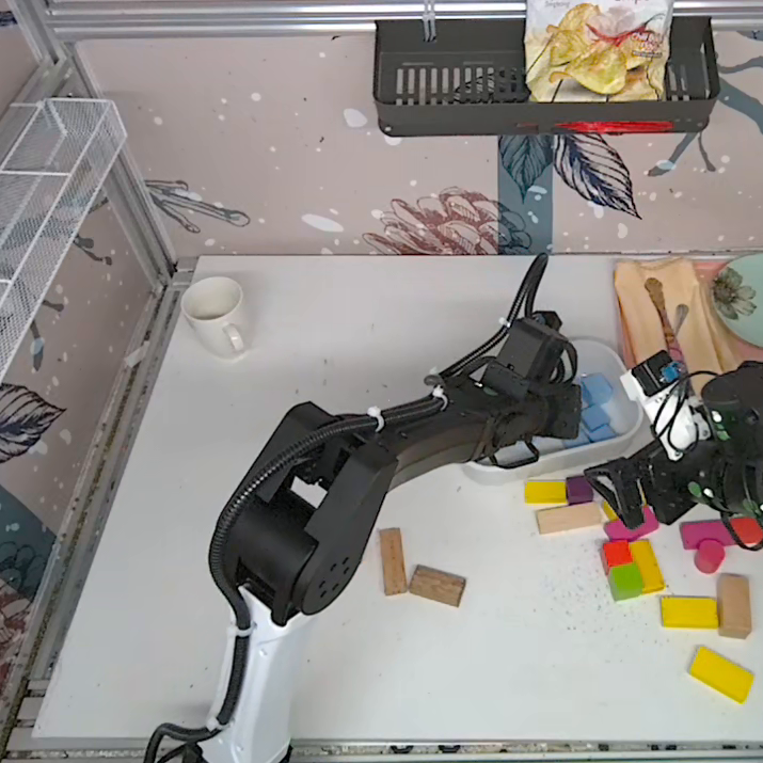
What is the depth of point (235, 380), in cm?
109.2
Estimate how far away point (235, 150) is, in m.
1.117
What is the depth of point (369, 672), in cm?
84.0
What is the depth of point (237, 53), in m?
1.014
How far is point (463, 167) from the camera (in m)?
1.140
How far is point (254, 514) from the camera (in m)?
0.551
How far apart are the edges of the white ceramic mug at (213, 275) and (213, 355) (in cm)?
11.0
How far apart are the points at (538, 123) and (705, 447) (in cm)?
43.0
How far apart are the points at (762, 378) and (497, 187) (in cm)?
64.7
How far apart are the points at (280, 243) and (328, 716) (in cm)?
71.0
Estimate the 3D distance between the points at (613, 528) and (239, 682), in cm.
48.3
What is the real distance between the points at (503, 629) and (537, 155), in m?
0.653
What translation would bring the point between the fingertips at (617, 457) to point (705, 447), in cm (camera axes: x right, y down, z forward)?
6.2, -2.7, -10.5
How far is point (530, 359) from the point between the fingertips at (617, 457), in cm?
13.6
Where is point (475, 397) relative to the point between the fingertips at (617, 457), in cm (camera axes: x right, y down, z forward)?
-14.4, -6.7, -5.8
